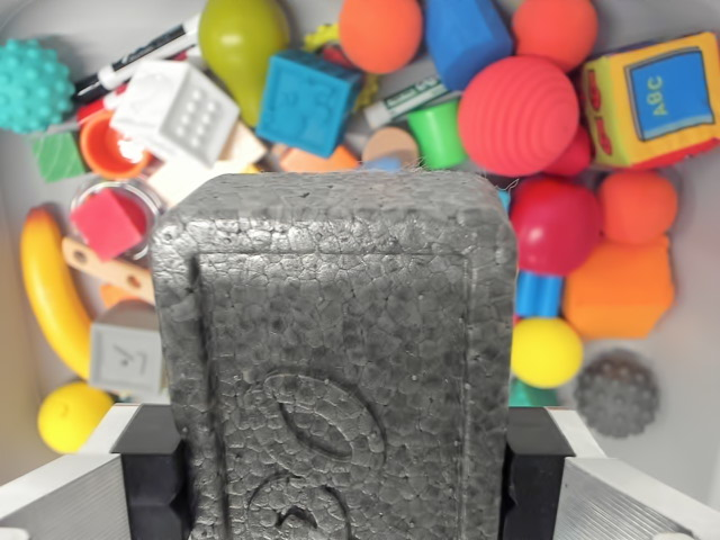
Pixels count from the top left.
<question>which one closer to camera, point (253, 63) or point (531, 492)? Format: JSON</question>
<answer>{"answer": "point (531, 492)"}</answer>
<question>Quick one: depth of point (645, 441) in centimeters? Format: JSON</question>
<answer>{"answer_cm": 54.8}</answer>
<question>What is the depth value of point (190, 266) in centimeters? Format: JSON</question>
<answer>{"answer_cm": 8.2}</answer>
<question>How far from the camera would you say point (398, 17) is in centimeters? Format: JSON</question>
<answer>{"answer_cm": 38.4}</answer>
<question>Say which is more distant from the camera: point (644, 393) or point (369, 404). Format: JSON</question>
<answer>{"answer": "point (644, 393)"}</answer>
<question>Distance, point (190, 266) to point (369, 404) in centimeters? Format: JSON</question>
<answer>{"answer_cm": 3.4}</answer>
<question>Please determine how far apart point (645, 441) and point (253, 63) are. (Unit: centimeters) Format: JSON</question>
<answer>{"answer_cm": 48.5}</answer>
